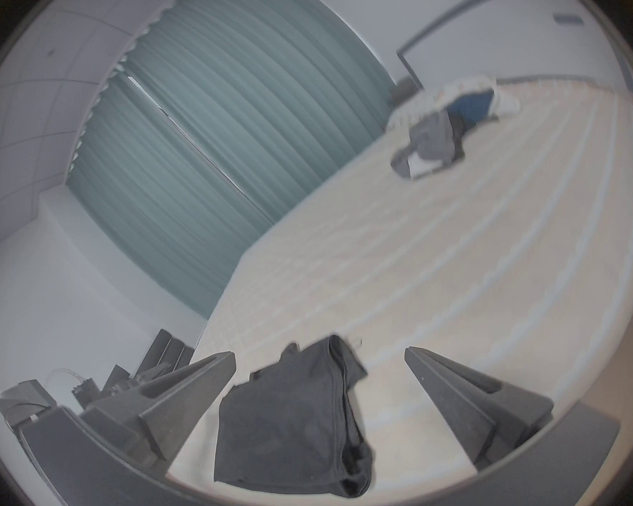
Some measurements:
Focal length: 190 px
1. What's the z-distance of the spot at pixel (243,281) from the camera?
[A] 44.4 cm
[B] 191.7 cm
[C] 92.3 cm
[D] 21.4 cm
[C] 92.3 cm
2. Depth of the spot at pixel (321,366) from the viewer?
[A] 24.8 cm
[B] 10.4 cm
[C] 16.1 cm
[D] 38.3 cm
[A] 24.8 cm
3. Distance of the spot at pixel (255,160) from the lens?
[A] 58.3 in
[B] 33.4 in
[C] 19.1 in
[A] 58.3 in
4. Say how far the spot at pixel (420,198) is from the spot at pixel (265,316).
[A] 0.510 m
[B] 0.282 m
[A] 0.510 m
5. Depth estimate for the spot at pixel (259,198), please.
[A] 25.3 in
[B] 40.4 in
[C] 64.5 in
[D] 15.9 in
[C] 64.5 in
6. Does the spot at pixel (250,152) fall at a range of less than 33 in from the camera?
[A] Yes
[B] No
[B] No
